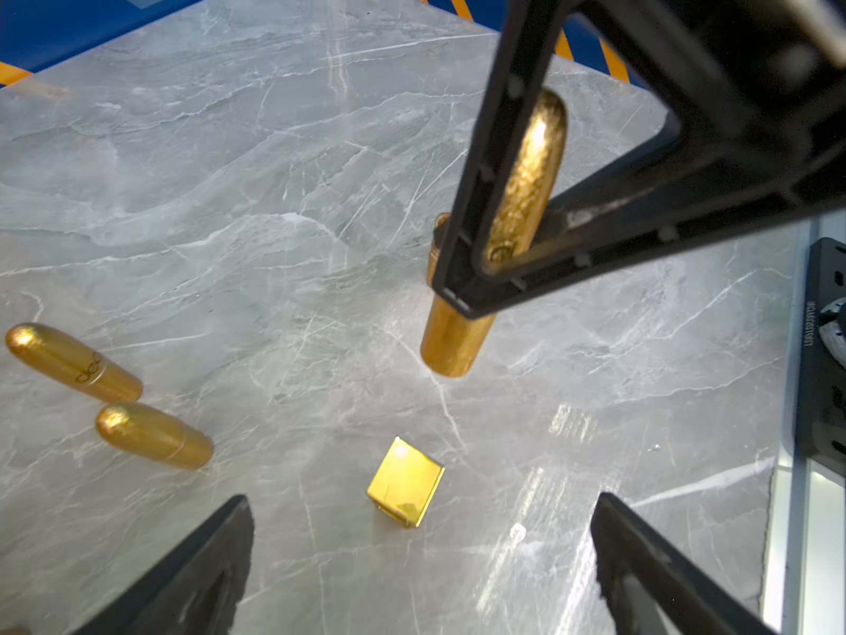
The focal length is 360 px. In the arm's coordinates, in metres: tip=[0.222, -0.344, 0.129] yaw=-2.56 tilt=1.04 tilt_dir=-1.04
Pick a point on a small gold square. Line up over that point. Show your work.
Small gold square: at (405, 481)
Spot straight below the gripper: (416, 523)
Error right in the picture ≈ -0.005 m
Error up in the picture ≈ 0.013 m
Picture right, in the arm's axes = (cos(yaw), sin(yaw)) = (cos(-2.56), sin(-2.56)) = (-0.836, -0.549)
Picture up, in the arm's axes = (-sin(yaw), cos(yaw)) = (0.549, -0.836)
Move = error right × picture right + error up × picture up = -0.005 × (-0.836, -0.549) + 0.013 × (0.549, -0.836) = (0.011, -0.008) m
New position = tip + move = (0.222, -0.344) + (0.011, -0.008) = (0.233, -0.352) m
Distance to move = √(0.011² + (-0.008)²) = 0.014 m
Lined up already (within 0.02 m)? 0.014 < 0.02, so yes
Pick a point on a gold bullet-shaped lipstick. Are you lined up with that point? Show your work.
Gold bullet-shaped lipstick: at (46, 349)
Spot straight below the gripper: (416, 523)
Error right in the picture ≈ -0.168 m
Error up in the picture ≈ 0.064 m
Picture right, in the arm's axes = (cos(yaw), sin(yaw)) = (cos(-2.56), sin(-2.56)) = (-0.836, -0.549)
Picture up, in the arm's axes = (-sin(yaw), cos(yaw)) = (0.549, -0.836)
Move = error right × picture right + error up × picture up = -0.168 × (-0.836, -0.549) + 0.064 × (0.549, -0.836) = (0.176, 0.039) m
New position = tip + move = (0.222, -0.344) + (0.176, 0.039) = (0.398, -0.305) m
Distance to move = √(0.176² + 0.039²) = 0.180 m
Lined up (within 0.02 m)? 0.180 ≥ 0.02, so no
